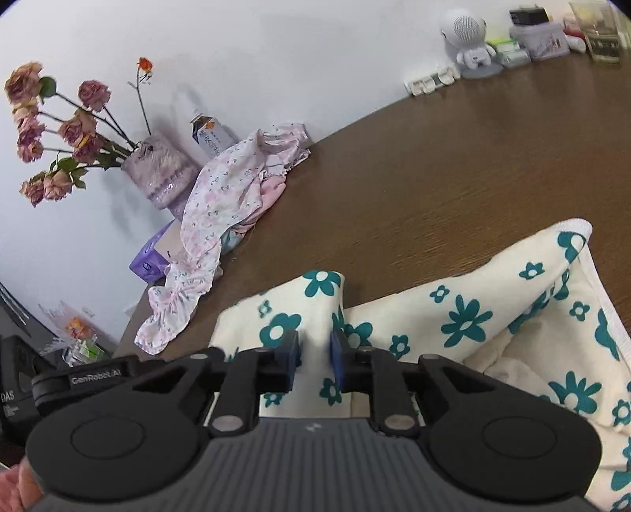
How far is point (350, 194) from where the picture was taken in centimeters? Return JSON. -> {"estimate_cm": 34}
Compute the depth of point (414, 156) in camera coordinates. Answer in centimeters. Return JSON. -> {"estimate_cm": 32}
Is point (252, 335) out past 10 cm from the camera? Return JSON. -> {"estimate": true}
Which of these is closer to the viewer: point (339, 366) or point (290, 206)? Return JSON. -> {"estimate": "point (339, 366)"}
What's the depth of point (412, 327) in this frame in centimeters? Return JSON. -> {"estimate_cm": 16}
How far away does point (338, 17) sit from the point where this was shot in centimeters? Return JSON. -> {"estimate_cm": 39}
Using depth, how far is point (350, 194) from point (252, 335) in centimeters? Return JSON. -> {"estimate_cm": 22}
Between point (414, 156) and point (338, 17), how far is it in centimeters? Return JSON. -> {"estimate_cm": 34}
